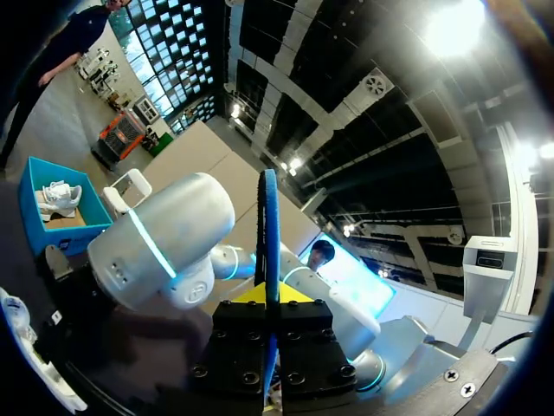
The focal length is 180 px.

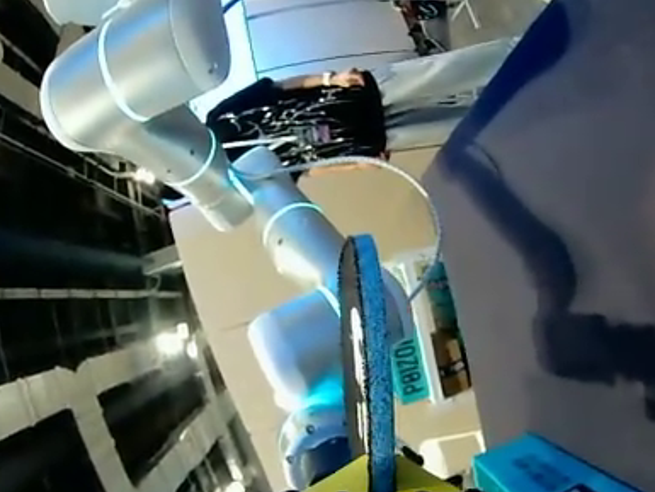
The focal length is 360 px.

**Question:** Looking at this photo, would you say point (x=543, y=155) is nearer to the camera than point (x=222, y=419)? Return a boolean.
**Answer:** true

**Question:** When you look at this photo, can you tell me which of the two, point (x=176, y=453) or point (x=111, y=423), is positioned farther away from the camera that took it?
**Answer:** point (x=176, y=453)

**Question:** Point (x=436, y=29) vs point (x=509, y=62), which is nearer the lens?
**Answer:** point (x=509, y=62)

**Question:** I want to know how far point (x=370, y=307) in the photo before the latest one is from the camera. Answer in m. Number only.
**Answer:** 1.38

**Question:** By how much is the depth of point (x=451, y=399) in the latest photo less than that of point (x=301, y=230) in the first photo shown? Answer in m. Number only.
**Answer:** 0.52

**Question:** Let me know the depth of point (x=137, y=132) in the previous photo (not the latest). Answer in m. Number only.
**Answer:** 2.40

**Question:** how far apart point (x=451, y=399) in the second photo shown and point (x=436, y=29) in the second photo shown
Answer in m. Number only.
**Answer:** 2.37

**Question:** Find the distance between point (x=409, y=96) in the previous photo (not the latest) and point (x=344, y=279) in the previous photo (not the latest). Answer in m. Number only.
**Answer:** 4.47

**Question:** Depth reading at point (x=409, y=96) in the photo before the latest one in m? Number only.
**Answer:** 2.84

